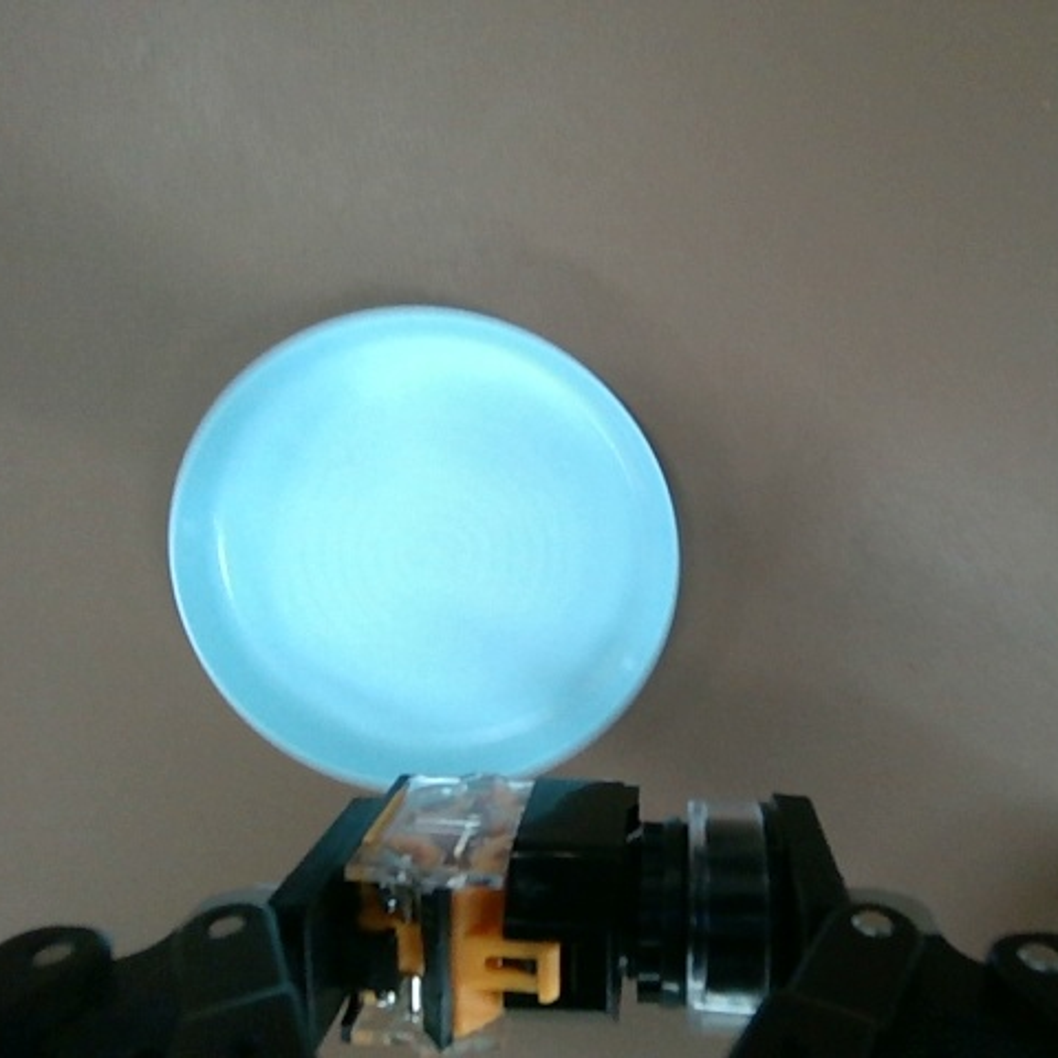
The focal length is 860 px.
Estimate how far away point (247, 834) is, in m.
0.35
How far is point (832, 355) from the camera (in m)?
0.33
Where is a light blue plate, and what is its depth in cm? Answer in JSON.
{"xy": [426, 530], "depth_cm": 32.3}
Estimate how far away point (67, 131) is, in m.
0.28
